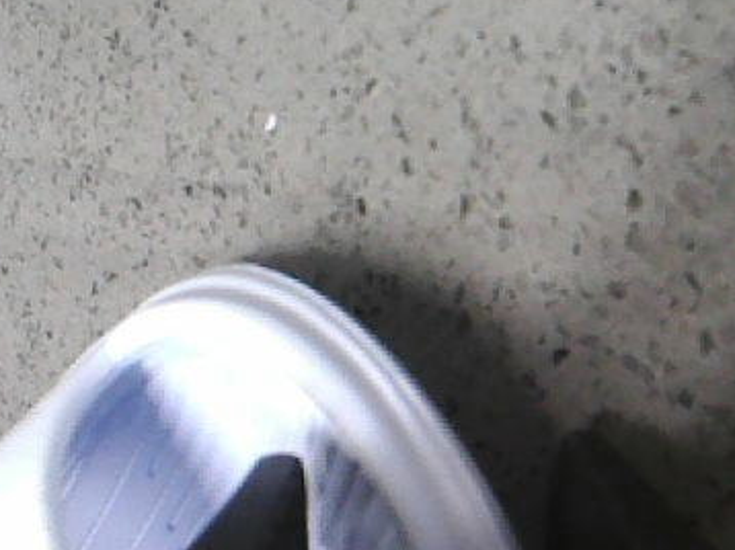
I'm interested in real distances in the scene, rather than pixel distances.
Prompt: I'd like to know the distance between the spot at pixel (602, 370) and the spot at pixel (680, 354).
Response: 1.1 centimeters.

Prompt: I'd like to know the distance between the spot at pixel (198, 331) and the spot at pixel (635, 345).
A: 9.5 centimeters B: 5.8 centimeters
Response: B: 5.8 centimeters

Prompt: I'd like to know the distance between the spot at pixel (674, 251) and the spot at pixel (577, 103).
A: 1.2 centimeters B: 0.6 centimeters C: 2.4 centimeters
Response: C: 2.4 centimeters

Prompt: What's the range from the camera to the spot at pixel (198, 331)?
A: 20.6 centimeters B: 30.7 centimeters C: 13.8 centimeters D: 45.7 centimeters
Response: C: 13.8 centimeters

